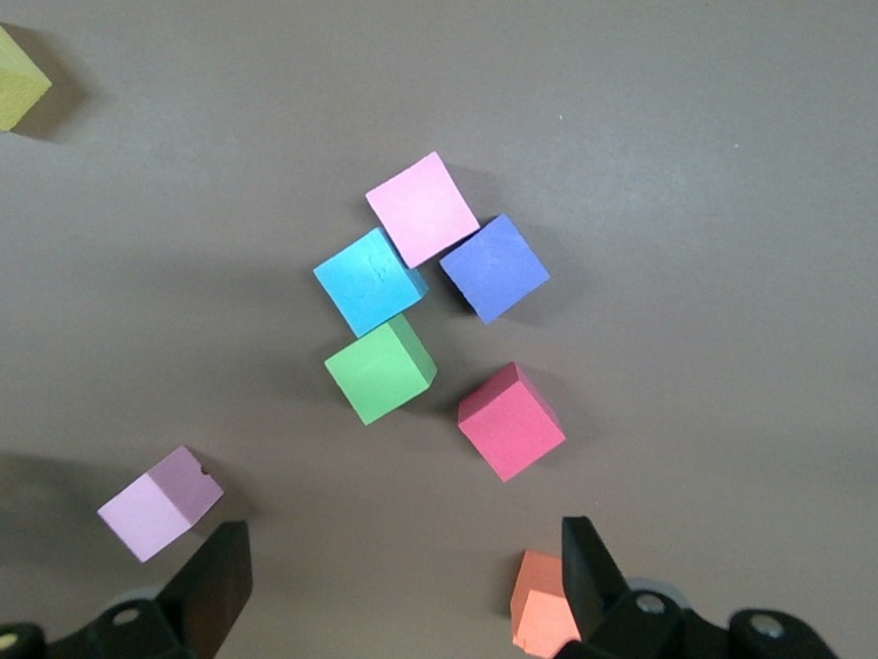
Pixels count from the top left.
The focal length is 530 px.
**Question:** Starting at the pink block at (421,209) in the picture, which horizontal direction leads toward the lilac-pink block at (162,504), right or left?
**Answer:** left

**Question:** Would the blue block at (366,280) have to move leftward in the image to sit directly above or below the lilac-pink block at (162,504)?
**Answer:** yes

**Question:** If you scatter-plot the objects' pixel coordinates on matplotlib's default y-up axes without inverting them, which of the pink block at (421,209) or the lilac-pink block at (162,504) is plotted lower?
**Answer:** the pink block

